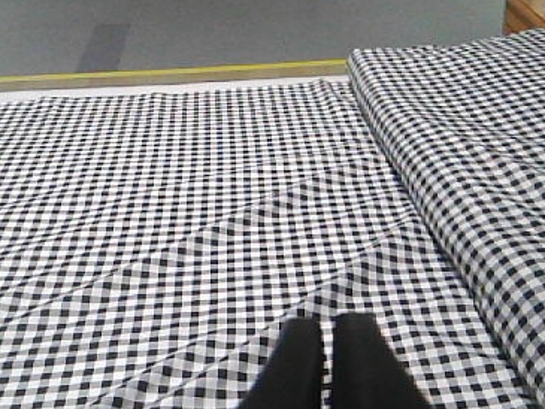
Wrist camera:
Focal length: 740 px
Comparing how far the spot at pixel (448, 345) and the spot at pixel (205, 48) are from the camera, the farther is the spot at pixel (205, 48).
The depth of the spot at pixel (133, 396) is seventy-four centimetres.
The spot at pixel (486, 50) appears at a camera distance of one hundred thirty-five centimetres.
The spot at pixel (221, 181) is at a depth of one hundred thirteen centimetres.
The spot at pixel (244, 381) is at a depth of seventy-five centimetres.
The estimated distance from the spot at pixel (244, 381) to the spot at pixel (205, 48) is two hundred seventy-eight centimetres.
